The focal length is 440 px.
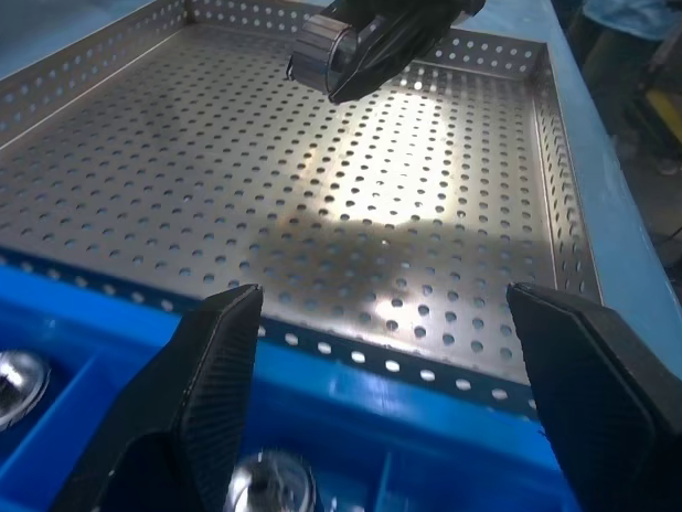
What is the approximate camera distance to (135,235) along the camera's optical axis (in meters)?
0.261

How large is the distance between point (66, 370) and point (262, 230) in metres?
0.131

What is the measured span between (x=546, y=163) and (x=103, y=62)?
385 millimetres

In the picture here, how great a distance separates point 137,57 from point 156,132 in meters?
0.141

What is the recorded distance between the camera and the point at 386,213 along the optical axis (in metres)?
0.286

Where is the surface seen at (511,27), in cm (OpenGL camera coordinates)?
(21.1, 28.3, -53.4)

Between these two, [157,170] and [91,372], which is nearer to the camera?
[91,372]

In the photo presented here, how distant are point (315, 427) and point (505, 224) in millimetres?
196

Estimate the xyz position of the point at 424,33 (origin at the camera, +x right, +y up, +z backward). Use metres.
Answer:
(0.045, 0.120, -0.233)

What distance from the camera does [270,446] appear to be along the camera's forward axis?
168 mm

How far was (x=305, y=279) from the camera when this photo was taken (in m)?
0.241

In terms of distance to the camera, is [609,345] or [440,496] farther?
[440,496]

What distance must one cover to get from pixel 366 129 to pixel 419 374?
0.768 feet

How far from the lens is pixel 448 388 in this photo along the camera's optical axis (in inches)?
7.27

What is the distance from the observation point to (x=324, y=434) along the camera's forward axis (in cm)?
15.1

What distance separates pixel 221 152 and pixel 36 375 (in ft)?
0.664

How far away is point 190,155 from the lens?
320mm

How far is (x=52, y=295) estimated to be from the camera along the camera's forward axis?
159 mm

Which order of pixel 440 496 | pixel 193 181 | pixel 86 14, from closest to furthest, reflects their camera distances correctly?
pixel 440 496, pixel 193 181, pixel 86 14

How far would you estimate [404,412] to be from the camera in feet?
0.448

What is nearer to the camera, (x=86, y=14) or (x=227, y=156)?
(x=227, y=156)

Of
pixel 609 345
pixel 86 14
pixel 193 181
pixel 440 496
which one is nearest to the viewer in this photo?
pixel 609 345

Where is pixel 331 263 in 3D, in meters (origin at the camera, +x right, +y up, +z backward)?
(-0.005, -0.004, -0.251)
